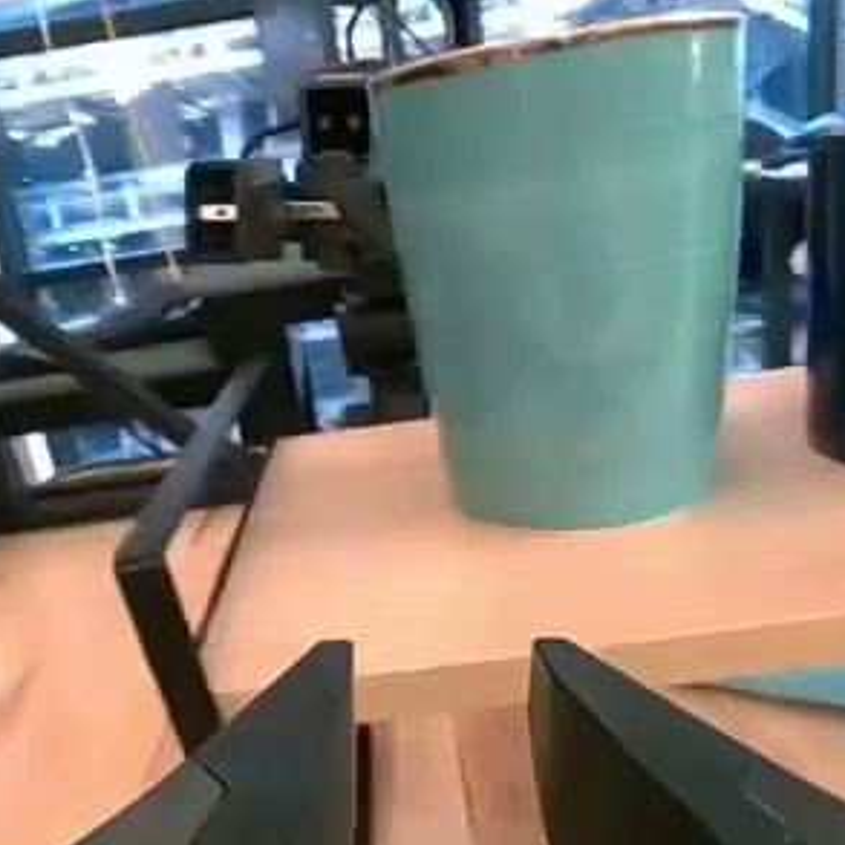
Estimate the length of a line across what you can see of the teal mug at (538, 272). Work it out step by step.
Physical size: about 8.4 cm
Edges: (402, 272), (736, 272)
Apparent size = 736 - 402 = 334 px
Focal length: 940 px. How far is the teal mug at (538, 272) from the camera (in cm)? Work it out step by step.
Depth = focal length * physical size / apparent size = 940 * 8.4 / 334 = 23.6 cm
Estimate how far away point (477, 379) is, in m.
0.240
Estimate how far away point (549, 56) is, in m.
0.198
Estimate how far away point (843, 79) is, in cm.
335.3
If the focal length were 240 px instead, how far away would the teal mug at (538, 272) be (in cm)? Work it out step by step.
Depth = focal length * physical size / apparent size = 240 * 8.4 / 334 = 6.0 cm
